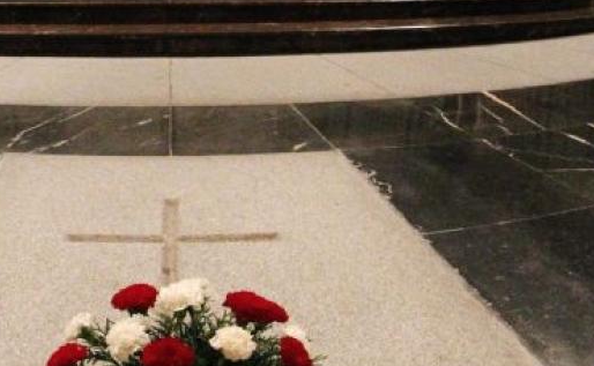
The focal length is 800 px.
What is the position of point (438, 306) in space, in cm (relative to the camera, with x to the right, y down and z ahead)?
(36, 32, 217)

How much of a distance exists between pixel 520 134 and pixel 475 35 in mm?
3675

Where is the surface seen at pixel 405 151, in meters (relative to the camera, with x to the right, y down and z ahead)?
(0.48, -0.14, 3.76)

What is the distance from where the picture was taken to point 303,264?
2.39 m

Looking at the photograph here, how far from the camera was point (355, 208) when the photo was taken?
9.59 ft

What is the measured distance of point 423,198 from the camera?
10.2ft

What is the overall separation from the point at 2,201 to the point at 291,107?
85.4 inches

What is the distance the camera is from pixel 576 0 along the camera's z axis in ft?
31.0

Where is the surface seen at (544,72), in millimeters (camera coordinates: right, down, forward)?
(1748, -796, 6101)

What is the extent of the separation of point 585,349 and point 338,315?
0.58 m

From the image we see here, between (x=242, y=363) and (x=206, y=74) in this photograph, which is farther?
(x=206, y=74)

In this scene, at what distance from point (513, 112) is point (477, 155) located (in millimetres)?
1035

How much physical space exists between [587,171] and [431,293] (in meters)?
1.58

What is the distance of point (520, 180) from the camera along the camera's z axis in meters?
3.37

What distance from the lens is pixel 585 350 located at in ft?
6.55

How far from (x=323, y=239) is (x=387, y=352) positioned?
746 millimetres

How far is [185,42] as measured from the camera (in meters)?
6.84

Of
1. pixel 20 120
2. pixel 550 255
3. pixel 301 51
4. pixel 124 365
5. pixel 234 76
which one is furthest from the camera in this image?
pixel 301 51

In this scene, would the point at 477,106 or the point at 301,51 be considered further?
the point at 301,51

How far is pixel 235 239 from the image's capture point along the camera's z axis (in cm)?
252

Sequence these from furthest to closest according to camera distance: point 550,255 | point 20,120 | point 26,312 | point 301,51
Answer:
point 301,51, point 20,120, point 550,255, point 26,312

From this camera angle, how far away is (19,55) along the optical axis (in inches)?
262

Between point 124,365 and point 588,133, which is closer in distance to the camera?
point 124,365
